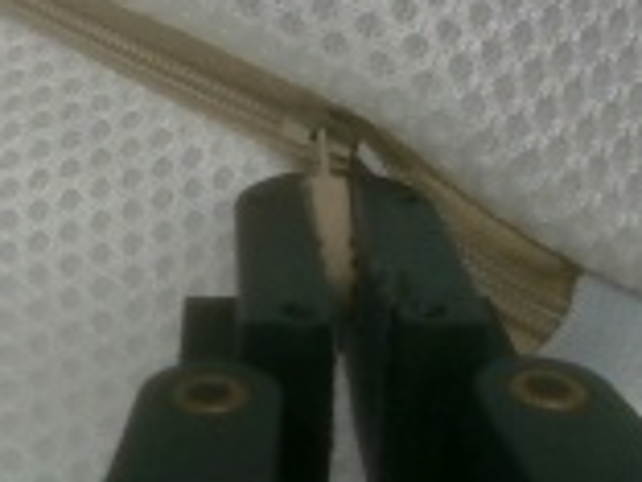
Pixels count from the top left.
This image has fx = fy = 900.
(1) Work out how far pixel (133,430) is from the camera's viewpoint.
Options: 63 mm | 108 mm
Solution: 63 mm
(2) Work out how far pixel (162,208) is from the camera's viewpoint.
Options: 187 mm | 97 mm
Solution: 97 mm
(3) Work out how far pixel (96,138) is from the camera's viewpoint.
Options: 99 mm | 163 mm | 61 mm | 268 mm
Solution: 99 mm
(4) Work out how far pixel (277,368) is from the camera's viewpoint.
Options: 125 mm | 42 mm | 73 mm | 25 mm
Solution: 73 mm
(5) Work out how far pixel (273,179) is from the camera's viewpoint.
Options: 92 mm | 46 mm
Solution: 92 mm
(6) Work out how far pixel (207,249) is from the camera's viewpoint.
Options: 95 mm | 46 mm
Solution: 95 mm
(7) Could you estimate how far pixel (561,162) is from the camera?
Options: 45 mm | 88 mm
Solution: 88 mm
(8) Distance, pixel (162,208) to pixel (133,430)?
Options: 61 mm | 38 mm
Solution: 38 mm
